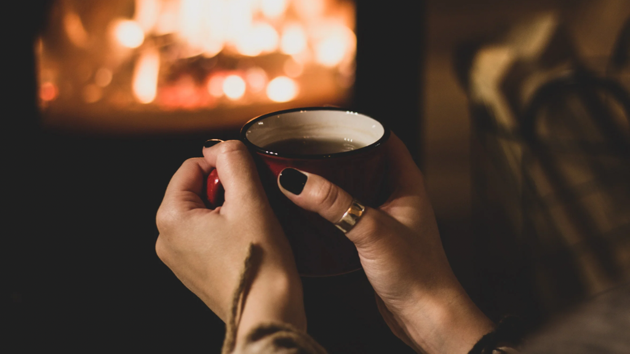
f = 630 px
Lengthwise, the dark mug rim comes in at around 8.7cm.
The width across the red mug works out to 10.2cm.
